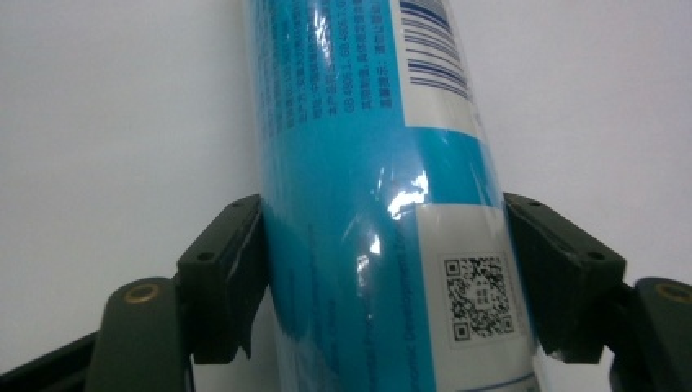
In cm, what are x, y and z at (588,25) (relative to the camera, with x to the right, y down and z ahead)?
(11.7, -8.3, 17.0)

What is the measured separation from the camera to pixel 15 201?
4.00 inches

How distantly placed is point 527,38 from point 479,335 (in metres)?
0.148

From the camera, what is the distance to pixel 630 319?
0.204 ft

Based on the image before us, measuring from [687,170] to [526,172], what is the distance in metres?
0.084

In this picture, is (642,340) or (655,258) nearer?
(642,340)

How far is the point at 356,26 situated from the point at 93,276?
3.88 inches

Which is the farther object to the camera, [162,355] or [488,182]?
[488,182]

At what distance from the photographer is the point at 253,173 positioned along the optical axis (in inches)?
4.65

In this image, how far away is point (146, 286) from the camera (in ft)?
0.218

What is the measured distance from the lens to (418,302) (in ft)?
0.205

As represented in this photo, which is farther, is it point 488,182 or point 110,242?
point 110,242

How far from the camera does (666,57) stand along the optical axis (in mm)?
175

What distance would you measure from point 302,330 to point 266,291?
0.025 m

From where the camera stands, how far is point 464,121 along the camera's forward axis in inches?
2.97

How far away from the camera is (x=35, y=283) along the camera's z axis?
0.098 meters

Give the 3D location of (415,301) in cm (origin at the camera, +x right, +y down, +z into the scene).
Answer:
(1.2, 1.8, 6.2)

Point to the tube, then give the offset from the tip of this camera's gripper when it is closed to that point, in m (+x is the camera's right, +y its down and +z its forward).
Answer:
[368,164], offset (-0.005, -0.014, -0.046)
